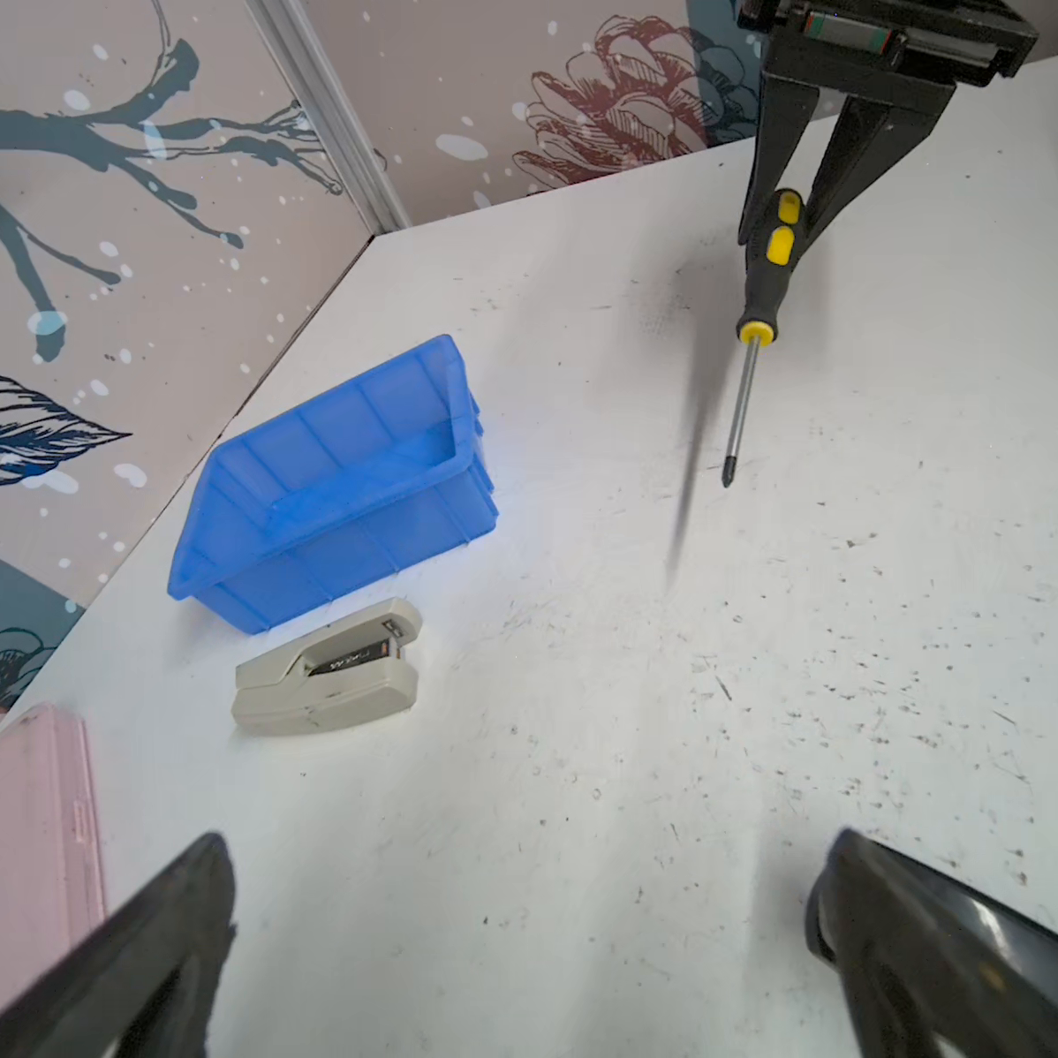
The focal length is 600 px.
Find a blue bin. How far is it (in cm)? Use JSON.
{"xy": [282, 546], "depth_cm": 32.9}
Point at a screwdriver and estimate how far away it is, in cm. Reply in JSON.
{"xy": [776, 245], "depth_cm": 27.7}
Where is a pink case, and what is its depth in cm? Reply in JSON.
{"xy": [5, 888], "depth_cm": 29.4}
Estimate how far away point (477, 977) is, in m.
0.220
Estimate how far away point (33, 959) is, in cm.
26.3
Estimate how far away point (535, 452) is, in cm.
38.8
